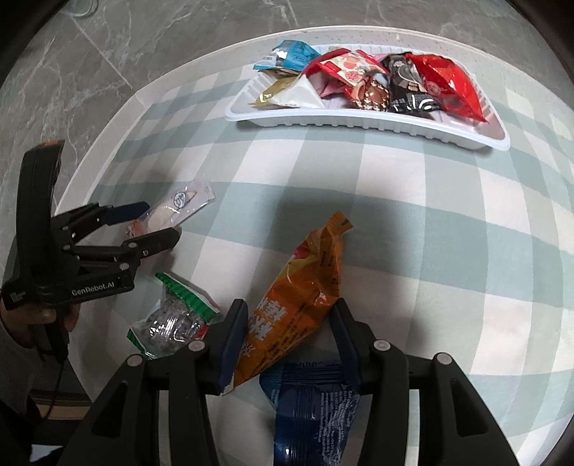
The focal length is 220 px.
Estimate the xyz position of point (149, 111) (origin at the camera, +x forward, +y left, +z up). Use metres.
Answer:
(0.352, 0.310, 0.302)

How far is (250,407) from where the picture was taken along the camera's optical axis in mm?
115

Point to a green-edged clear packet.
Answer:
[176, 315]

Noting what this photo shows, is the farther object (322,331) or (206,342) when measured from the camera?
(322,331)

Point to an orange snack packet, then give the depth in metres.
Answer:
(305,287), 0.112 metres

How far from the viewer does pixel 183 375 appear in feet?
0.19

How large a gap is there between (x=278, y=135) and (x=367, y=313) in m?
0.18

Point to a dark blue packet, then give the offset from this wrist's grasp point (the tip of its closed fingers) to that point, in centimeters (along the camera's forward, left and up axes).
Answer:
[312,405], offset (-4.2, -1.3, -4.8)

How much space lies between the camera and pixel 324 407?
0.282ft

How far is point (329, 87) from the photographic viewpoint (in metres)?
0.18

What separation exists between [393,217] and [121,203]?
33.9cm

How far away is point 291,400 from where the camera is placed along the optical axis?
9.1 cm

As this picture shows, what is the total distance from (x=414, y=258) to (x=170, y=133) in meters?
0.35

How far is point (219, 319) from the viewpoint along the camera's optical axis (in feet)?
0.47

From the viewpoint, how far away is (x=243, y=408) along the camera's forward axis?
0.12 metres

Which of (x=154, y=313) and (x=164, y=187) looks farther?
(x=164, y=187)

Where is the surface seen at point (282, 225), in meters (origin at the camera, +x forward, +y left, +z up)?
(0.158, 0.002, 0.013)

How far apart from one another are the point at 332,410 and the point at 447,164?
0.20 m

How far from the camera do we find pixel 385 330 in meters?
0.11

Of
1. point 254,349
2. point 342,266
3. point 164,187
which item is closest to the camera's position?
point 254,349
